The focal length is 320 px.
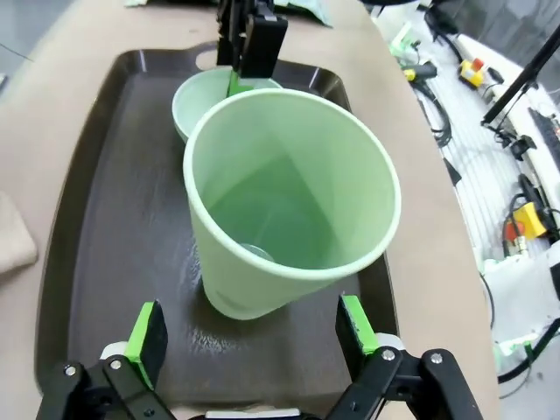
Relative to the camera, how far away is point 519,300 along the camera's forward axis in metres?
0.373

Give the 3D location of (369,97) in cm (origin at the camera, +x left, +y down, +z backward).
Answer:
(-14.0, -17.3, -42.7)

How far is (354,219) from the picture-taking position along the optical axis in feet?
0.493

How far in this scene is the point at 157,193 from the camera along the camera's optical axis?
0.279 meters

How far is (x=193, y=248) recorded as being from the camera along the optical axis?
0.262m

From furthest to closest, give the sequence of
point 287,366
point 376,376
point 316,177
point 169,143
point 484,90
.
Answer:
point 484,90 > point 169,143 > point 287,366 > point 316,177 > point 376,376

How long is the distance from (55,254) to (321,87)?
0.361 m

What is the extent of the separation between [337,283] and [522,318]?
0.356 m

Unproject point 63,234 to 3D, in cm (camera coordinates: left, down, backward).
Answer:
(17.5, 1.5, -22.5)

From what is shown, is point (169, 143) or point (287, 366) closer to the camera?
point (287, 366)

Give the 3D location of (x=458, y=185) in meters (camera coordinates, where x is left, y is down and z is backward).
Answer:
(-0.393, -0.065, -0.597)

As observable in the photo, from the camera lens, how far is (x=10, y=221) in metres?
0.232

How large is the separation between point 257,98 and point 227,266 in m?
0.074

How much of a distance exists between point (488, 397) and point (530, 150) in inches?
29.94

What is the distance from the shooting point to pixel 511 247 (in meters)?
0.503

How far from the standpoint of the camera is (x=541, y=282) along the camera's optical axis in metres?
0.336

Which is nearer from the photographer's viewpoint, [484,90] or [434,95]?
[434,95]

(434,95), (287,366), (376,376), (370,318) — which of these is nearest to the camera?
(376,376)

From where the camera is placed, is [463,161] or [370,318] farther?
[463,161]

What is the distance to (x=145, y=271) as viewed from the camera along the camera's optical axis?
24.5 centimetres

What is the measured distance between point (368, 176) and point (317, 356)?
6.62 inches

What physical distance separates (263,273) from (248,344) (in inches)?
6.28

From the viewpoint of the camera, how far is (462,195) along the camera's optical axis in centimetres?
58.6
